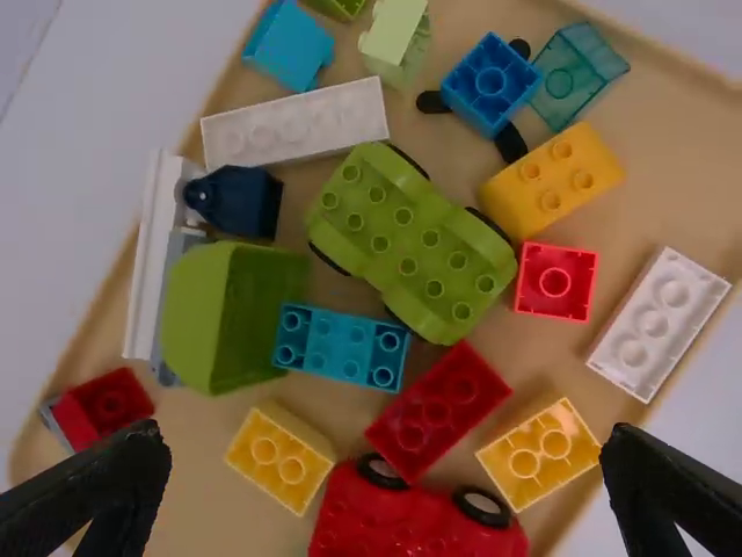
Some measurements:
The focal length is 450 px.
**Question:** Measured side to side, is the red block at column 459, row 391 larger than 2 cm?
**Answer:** Yes.

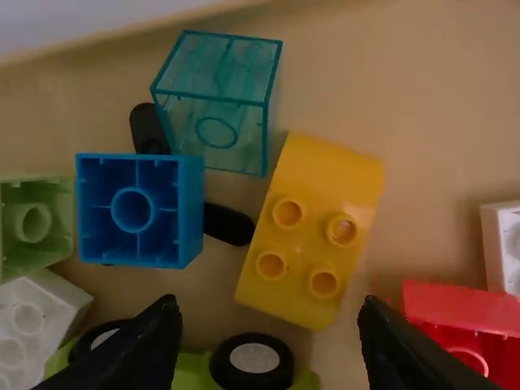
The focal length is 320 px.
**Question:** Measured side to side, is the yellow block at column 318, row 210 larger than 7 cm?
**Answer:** No.

